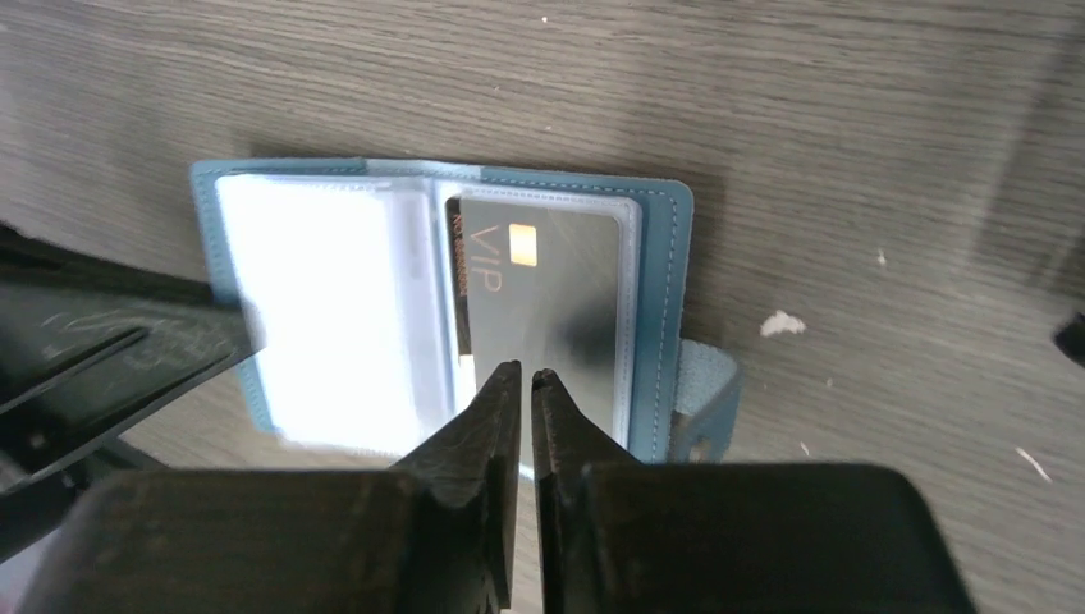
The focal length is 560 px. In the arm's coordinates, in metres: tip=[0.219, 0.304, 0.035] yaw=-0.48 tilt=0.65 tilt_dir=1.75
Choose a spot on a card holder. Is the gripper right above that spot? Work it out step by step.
Card holder: pixel (664, 395)
Going straight down, the gripper lands at: (546, 359)
Gap right in the image: about 0.034 m
Gap up in the image: about -0.007 m
Image right, in the arm's axes = (cos(yaw), sin(yaw)) = (cos(-0.48), sin(-0.48)) = (0.887, -0.462)
Image up, in the arm's axes = (-sin(yaw), cos(yaw)) = (0.462, 0.887)
Move = gap right * image right + gap up * image up = 0.034 * (0.887, -0.462) + (-0.007) * (0.462, 0.887) = (0.027, -0.022) m
Target = tip + move = (0.219, 0.304) + (0.027, -0.022) = (0.246, 0.282) m
Length of the move = sqrt(0.027^2 + (-0.022)^2) = 0.035 m
Lined up (within 0.02 m)? 0.035 >= 0.02, so no
